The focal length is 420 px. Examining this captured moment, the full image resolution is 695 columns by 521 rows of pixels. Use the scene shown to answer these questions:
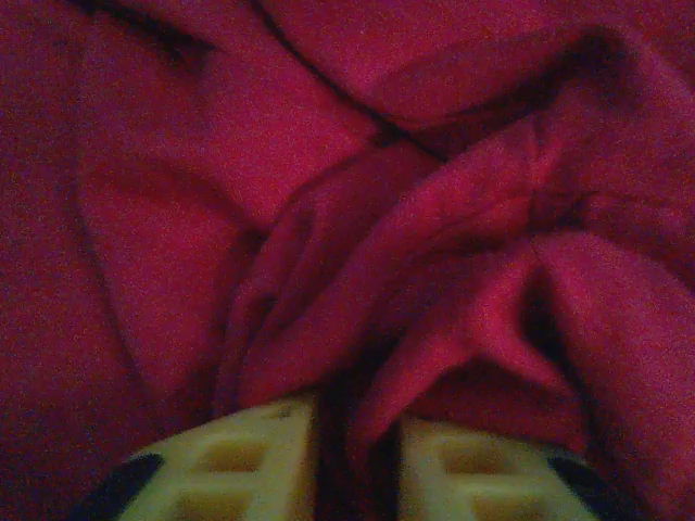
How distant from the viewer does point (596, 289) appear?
0.065 metres

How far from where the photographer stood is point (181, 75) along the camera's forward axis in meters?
0.109

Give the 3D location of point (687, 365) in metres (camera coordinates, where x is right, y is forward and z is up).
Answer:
(0.047, 0.058, -0.015)

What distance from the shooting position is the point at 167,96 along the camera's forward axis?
0.103 metres

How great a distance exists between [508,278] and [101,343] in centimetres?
8.7

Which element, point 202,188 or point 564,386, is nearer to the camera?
point 564,386

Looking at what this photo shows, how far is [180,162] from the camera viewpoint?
0.095 meters

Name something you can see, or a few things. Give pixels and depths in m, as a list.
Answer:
- t-shirt [326,163]: 0.102 m

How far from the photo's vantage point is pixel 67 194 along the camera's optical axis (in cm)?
10.1

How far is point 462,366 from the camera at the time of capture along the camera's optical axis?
0.070 metres

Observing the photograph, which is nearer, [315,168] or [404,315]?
[404,315]

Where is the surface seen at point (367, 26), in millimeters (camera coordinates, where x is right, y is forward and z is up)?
(5, 106, 59)

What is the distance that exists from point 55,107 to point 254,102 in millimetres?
50

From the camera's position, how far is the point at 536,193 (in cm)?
8.8

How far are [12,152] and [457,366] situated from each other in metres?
0.112

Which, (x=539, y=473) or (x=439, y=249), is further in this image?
(x=439, y=249)

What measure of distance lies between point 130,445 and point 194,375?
20 millimetres

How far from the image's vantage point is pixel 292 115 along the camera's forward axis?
0.338ft
